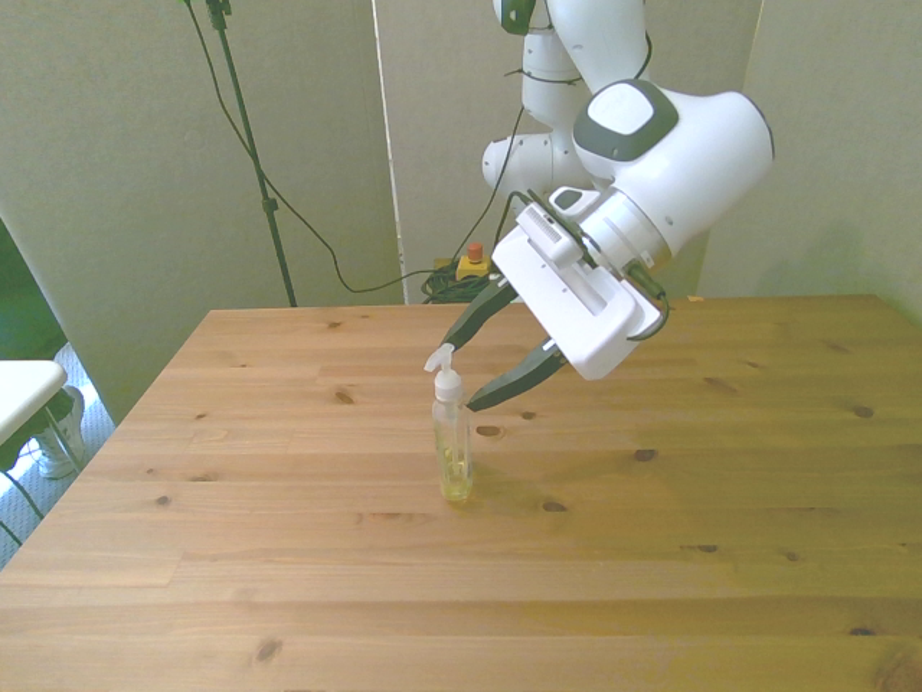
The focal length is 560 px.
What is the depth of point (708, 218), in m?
0.482
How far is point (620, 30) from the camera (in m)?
0.632
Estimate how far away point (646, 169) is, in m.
0.485
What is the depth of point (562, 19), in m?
0.642
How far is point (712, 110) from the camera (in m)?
0.473
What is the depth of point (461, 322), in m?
0.579
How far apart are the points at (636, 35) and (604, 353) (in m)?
0.410
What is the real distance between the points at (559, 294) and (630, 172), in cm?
12.3
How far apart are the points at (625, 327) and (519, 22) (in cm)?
56.5
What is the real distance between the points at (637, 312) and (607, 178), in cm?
16.1
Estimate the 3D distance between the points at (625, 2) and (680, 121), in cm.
22.6
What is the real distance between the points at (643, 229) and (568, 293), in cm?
8.1
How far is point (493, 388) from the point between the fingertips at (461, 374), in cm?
5.7
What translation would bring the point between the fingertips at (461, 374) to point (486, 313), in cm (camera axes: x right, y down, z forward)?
2.5, -6.1, 1.7
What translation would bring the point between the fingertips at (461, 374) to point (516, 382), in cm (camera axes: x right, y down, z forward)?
4.9, 0.5, -4.8
